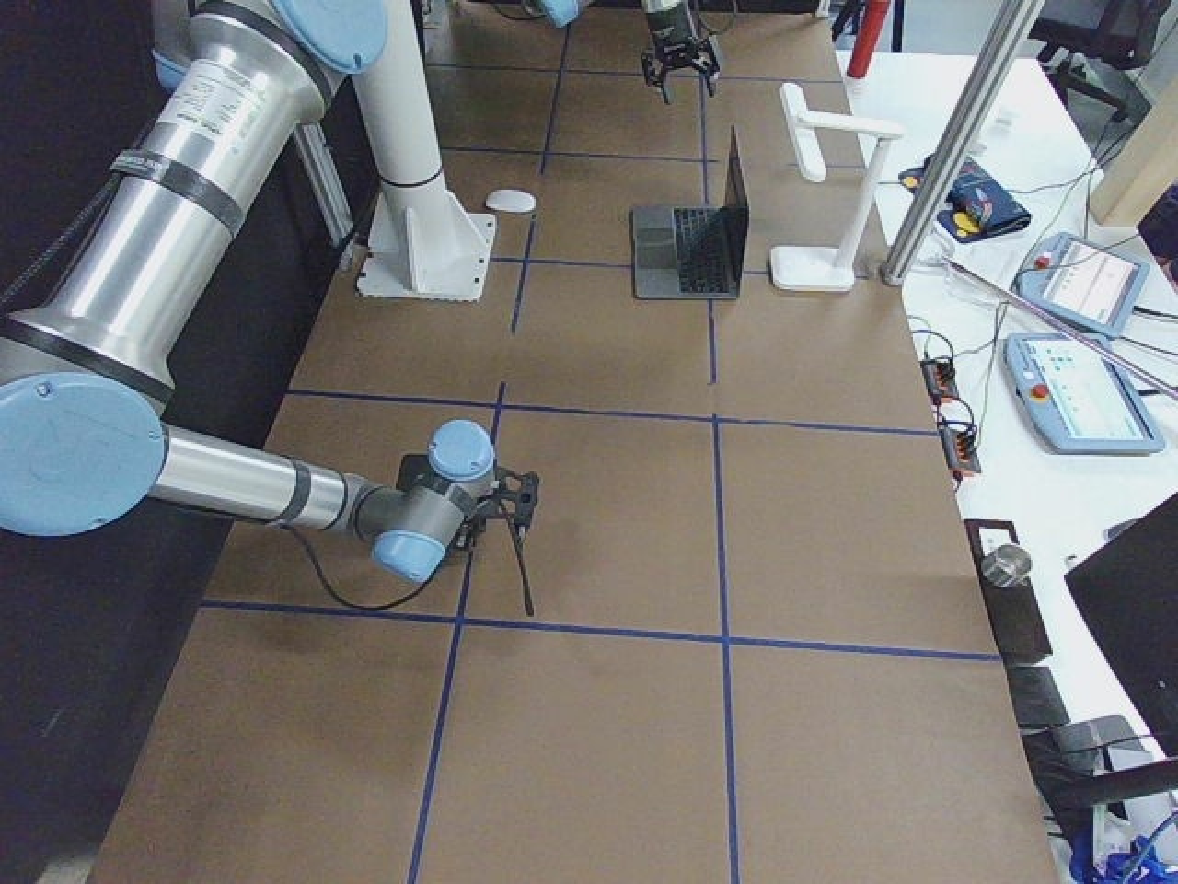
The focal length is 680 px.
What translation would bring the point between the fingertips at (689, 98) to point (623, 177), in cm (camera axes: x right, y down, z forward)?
-10.9, 2.2, 34.9
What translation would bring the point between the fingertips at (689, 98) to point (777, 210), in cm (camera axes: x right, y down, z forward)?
24.8, 12.4, 28.0
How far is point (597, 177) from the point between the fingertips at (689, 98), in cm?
39.5
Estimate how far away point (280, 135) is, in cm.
57.1
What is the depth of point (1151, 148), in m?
1.57
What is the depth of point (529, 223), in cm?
155.8
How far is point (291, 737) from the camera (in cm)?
93.2
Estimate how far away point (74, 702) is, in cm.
92.0
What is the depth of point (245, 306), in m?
1.28
